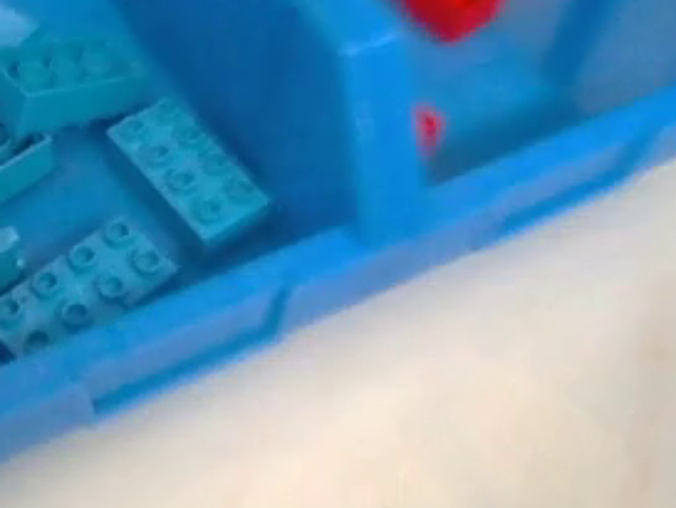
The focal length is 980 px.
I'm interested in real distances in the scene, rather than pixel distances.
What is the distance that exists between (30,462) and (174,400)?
0.052 metres

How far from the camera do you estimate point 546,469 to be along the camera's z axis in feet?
1.127

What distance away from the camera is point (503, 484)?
1.109ft

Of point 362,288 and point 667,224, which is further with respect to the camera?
point 667,224

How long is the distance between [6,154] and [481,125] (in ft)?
0.655

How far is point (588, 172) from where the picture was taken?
36.8 cm

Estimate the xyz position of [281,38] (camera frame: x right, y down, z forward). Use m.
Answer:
(-0.019, -0.070, 0.314)

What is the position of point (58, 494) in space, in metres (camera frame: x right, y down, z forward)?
(-0.090, 0.077, 0.308)

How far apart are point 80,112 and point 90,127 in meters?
0.021

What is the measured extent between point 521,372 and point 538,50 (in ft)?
0.518

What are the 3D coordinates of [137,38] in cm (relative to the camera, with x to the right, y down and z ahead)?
(-8.9, -9.6, 42.1)

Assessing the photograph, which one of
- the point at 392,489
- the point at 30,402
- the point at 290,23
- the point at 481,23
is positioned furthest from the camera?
the point at 481,23

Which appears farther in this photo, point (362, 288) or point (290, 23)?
point (362, 288)

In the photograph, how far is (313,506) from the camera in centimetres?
32.2

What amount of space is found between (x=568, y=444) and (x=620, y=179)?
106mm

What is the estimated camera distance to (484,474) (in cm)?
33.9

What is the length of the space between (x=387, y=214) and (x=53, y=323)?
116mm

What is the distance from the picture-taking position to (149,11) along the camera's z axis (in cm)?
40.0

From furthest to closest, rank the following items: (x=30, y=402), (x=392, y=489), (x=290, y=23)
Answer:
1. (x=392, y=489)
2. (x=290, y=23)
3. (x=30, y=402)

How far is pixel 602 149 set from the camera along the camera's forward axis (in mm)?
360

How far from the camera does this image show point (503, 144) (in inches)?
16.59

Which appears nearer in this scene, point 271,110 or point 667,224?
point 271,110

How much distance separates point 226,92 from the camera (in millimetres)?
366
